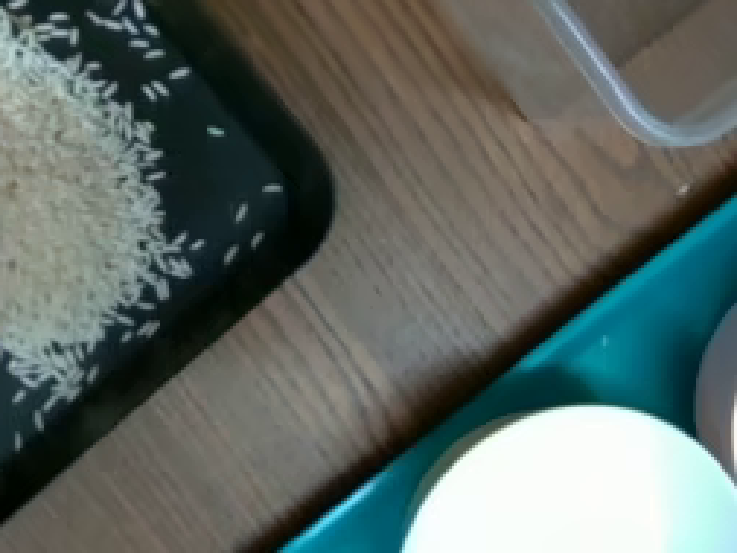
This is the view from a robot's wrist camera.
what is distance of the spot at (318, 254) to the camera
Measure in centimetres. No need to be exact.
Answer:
33 centimetres.
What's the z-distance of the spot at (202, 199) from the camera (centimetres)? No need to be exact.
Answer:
31 centimetres.
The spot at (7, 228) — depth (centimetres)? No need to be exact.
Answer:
29 centimetres.
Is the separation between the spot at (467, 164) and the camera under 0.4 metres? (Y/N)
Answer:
Y.
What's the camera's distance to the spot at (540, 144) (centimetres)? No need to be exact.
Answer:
34 centimetres.
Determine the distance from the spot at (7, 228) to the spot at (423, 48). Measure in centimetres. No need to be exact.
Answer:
15 centimetres.
